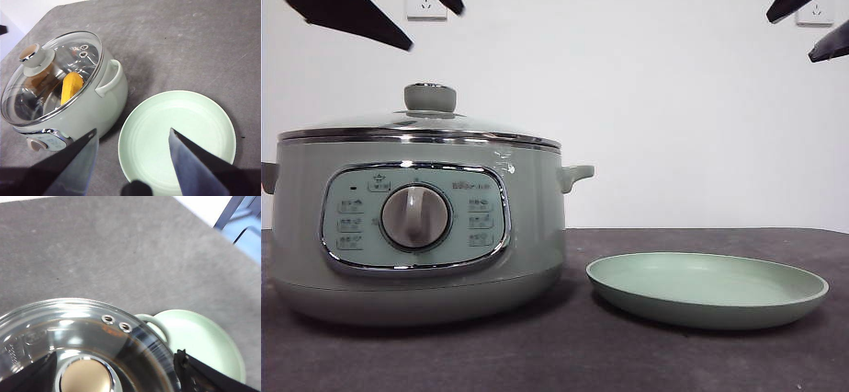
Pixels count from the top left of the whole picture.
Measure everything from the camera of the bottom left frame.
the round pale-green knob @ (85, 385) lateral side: left
